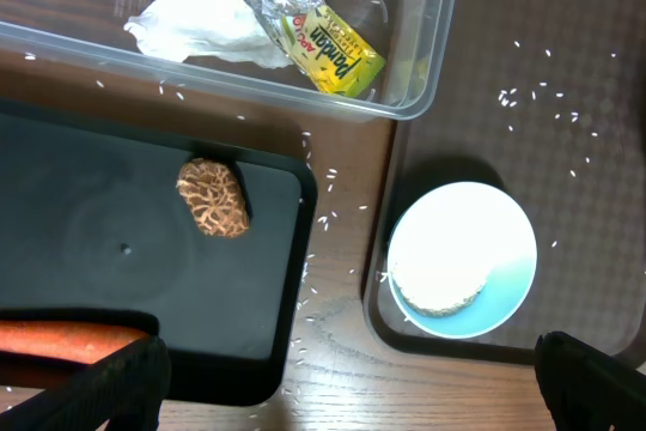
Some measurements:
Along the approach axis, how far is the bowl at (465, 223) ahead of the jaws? 21.5 centimeters
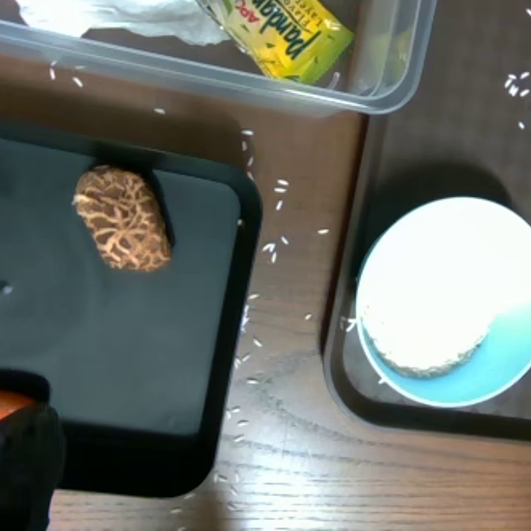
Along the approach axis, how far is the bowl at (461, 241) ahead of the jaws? 21.4 centimeters
